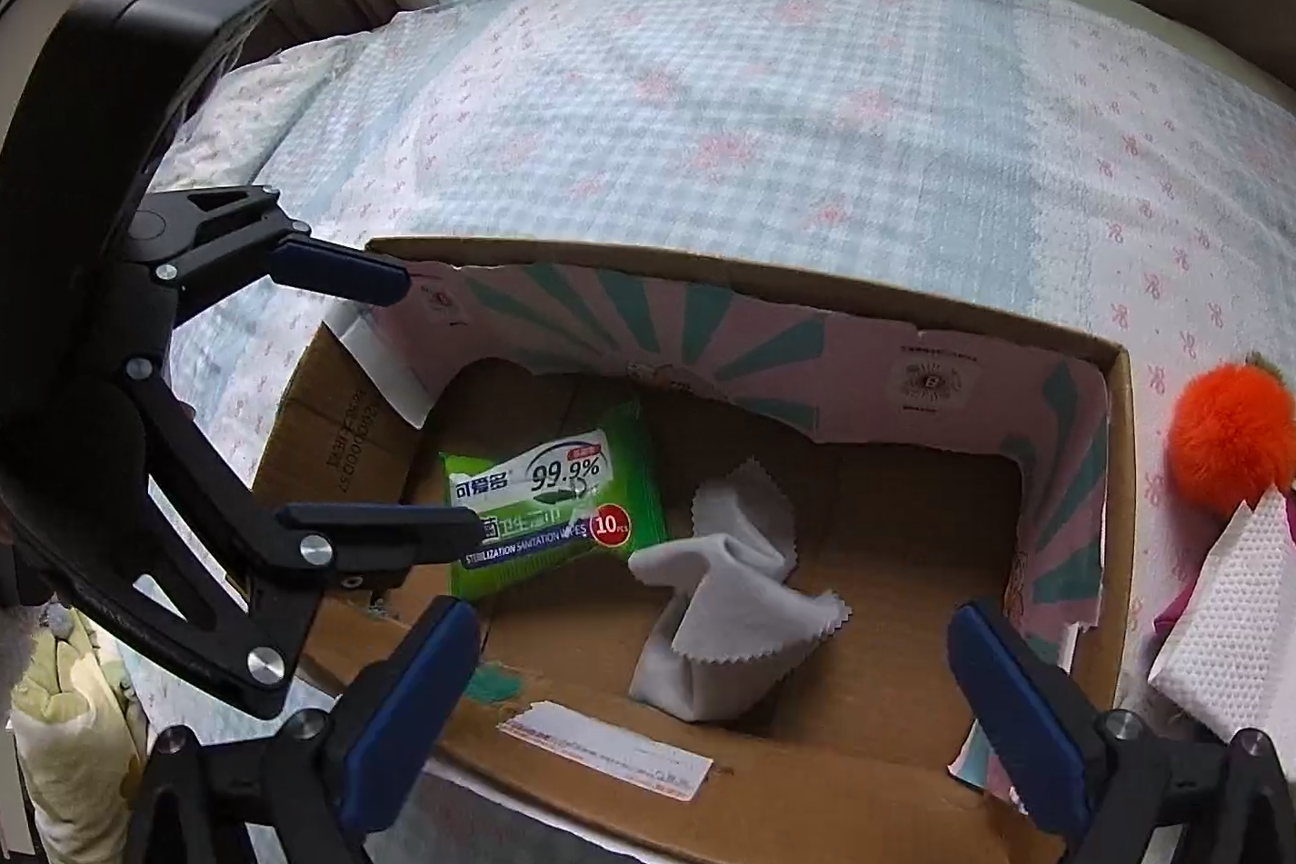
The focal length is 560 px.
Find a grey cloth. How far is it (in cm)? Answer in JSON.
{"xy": [731, 630], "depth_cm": 18.3}
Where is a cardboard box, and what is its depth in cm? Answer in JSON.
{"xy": [826, 794], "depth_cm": 15.3}
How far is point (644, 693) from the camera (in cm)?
21.2
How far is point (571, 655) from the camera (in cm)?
23.2
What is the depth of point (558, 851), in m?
0.201
